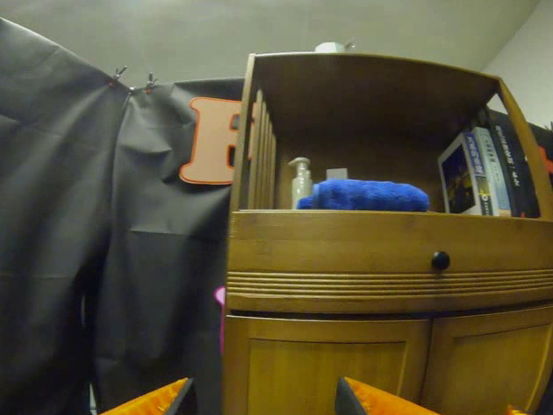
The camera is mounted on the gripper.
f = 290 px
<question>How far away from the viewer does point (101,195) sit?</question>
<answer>0.620 metres.</answer>
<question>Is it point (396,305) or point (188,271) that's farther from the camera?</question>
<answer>Point (188,271).</answer>
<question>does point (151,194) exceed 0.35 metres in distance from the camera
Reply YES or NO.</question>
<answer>YES.</answer>
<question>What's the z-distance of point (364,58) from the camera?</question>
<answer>0.528 metres.</answer>
